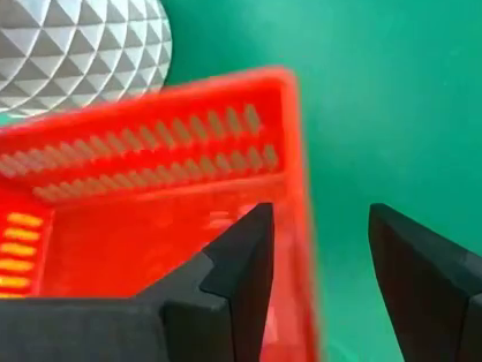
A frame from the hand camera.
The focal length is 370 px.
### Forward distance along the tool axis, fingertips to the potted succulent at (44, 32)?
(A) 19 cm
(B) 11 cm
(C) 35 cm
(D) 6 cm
B

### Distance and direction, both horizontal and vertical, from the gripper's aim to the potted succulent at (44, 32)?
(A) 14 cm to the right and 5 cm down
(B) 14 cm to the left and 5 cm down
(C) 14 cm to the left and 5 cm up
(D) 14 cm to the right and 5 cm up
C

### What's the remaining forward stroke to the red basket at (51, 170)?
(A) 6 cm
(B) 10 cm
A

